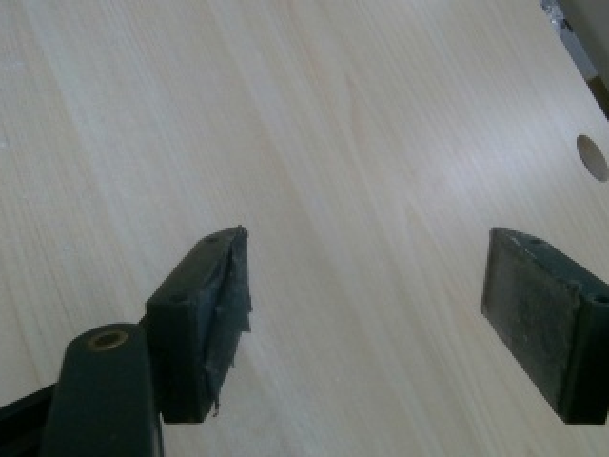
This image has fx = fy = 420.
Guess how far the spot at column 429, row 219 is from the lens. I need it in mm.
~242 mm

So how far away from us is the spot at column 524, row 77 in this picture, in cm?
~35.6 cm

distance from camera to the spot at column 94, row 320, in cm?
~14.9 cm

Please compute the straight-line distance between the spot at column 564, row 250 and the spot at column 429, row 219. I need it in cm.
~13.7 cm

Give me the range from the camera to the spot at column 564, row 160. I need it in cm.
~34.3 cm

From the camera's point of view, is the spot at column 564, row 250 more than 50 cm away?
no

